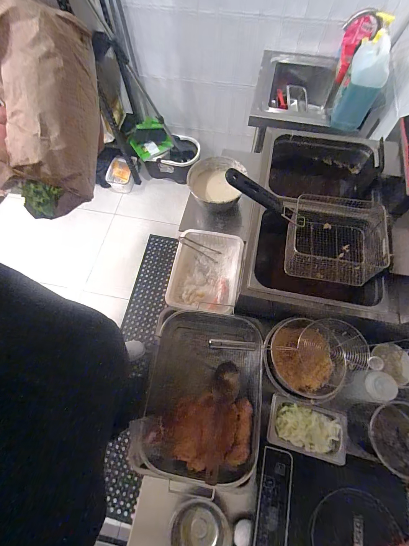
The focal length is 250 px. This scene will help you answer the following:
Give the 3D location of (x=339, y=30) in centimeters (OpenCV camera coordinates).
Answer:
(58.2, -105.0, 109.5)

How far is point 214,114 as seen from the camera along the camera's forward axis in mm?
1795

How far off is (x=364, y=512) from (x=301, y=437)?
0.529 feet

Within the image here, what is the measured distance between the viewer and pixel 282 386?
1.971 feet

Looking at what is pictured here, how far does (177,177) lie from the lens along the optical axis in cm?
204.5

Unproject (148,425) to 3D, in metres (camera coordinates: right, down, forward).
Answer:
(-0.130, 0.354, 0.590)

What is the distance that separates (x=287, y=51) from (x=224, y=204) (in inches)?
41.99

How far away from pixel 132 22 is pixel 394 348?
215.8 centimetres

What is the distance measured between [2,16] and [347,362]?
2.857 feet

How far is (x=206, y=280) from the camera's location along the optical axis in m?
0.80

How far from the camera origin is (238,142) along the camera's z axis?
1.86 meters

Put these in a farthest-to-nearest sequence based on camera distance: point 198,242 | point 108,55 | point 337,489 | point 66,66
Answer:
1. point 108,55
2. point 198,242
3. point 337,489
4. point 66,66

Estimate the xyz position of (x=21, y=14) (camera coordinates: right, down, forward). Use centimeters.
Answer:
(-25.3, -35.8, 35.0)

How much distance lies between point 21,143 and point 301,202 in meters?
0.63

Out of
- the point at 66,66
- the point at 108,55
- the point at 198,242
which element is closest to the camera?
the point at 66,66

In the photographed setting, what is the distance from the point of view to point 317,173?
0.86 meters

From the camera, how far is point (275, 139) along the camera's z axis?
839 mm

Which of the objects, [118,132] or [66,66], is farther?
[118,132]

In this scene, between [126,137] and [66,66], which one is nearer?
[66,66]

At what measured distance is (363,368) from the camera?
0.56 m

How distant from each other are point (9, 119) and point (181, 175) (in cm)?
172.8

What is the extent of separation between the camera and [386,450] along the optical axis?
0.56 meters

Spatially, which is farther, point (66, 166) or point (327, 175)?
point (327, 175)
